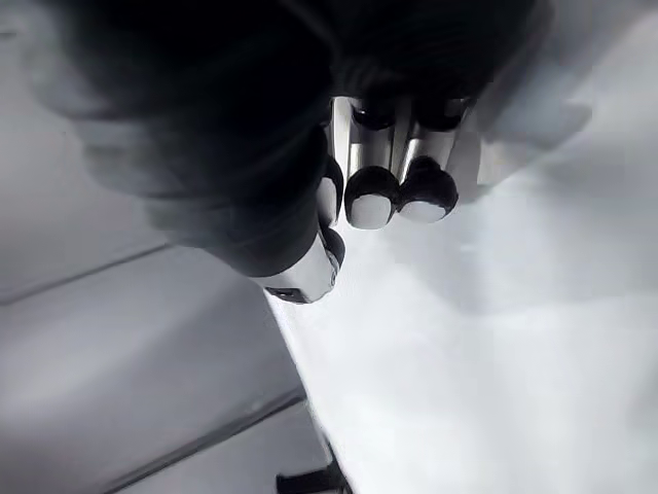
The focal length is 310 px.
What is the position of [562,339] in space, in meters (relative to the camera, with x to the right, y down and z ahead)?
(0.086, 0.028, 0.110)

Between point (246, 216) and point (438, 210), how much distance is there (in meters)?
0.059

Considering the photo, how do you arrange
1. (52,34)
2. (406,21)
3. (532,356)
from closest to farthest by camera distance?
1. (52,34)
2. (406,21)
3. (532,356)

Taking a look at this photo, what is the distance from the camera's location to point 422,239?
15.3 centimetres

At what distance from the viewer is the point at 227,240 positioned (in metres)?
0.069

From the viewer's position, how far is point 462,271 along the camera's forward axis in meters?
0.137

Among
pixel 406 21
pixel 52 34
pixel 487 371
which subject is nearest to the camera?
pixel 52 34

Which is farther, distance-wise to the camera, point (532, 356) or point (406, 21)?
point (532, 356)

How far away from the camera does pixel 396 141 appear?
4.28 inches

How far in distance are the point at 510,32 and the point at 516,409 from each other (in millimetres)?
146

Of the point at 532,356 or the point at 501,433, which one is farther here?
the point at 501,433

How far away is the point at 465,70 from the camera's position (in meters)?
0.083

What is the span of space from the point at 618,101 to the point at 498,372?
0.370 ft

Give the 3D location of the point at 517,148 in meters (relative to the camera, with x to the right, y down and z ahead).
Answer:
(0.063, -0.035, 0.099)

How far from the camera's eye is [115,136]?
0.159ft

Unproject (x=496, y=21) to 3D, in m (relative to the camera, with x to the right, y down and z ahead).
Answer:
(0.042, -0.057, 0.074)

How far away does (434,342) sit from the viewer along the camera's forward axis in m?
0.174

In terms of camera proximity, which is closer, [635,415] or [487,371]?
[635,415]

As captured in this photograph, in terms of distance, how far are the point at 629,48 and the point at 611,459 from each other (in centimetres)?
13.5

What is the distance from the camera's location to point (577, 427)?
0.387 feet

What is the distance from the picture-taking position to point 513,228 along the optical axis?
0.110 m

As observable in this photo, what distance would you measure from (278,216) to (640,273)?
0.324 ft

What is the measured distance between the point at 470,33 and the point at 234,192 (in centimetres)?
6.8
